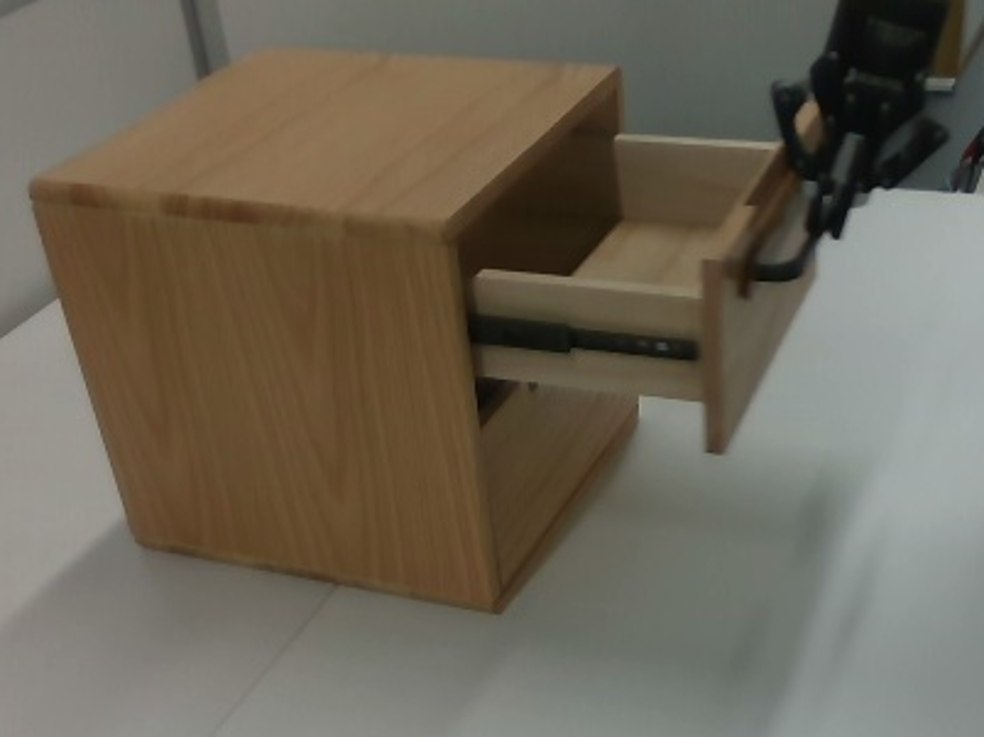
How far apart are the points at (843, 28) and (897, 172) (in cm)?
11.2
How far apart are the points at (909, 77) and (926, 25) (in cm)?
3.5
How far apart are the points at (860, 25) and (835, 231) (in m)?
0.15
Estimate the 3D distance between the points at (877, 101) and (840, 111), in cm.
2.8
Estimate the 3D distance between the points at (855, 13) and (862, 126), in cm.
8.1
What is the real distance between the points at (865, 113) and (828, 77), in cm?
3.8
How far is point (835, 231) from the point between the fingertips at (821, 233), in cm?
1.5
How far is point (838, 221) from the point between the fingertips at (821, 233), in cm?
2.0
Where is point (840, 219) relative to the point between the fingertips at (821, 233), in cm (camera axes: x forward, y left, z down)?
-1.7, -1.2, -0.7
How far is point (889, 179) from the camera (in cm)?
107.9
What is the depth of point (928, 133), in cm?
106.5
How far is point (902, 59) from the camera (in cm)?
101.1
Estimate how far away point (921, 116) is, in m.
1.06
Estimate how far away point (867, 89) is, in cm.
104.7
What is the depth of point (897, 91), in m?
1.05
